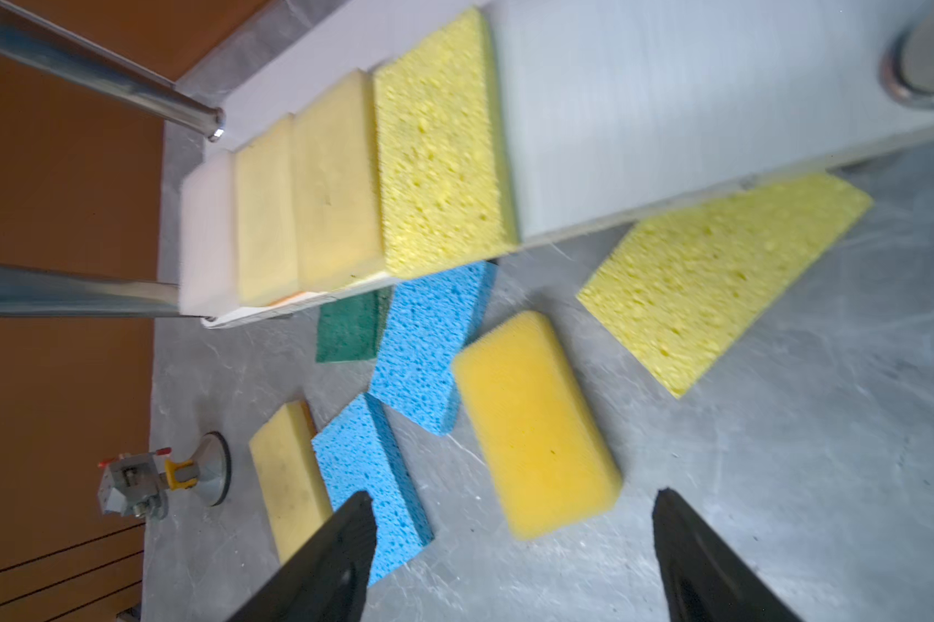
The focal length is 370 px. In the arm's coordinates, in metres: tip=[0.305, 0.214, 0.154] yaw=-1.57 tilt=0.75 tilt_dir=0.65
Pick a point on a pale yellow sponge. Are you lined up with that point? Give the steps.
Pale yellow sponge: at (724, 281)
Spot straight below the gripper: (627, 412)
Error right in the picture ~ 0.053 m
Error up in the picture ~ 0.067 m
Picture right, in the arm's axes = (cos(yaw), sin(yaw)) = (cos(-1.57), sin(-1.57)) = (0.001, -1.000)
Picture up, in the arm's axes = (-sin(yaw), cos(yaw)) = (1.000, 0.001)
Move = error right * picture right + error up * picture up = 0.053 * (0.001, -1.000) + 0.067 * (1.000, 0.001) = (0.067, -0.053) m
Goal = tip + move = (0.305, 0.214) + (0.067, -0.053) = (0.372, 0.161) m
Length of the move = sqrt(0.067**2 + (-0.053)**2) = 0.085 m
Lined up (within 0.02 m)? 0.085 >= 0.02, so no
